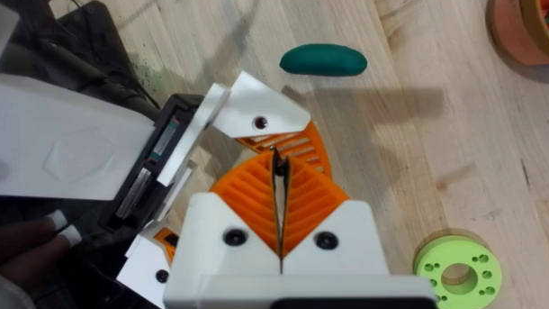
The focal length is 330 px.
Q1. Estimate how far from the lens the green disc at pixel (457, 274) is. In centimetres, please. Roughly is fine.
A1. Estimated at 39 centimetres.

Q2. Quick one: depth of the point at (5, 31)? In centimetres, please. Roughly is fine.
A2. About 13 centimetres from the camera.

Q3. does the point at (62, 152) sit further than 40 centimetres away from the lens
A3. no

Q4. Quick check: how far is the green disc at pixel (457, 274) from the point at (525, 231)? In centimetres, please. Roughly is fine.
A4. It comes to 9 centimetres.

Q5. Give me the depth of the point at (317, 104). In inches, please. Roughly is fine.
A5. 15 inches, roughly.

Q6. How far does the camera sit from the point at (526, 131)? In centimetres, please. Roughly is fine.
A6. It's about 35 centimetres away.

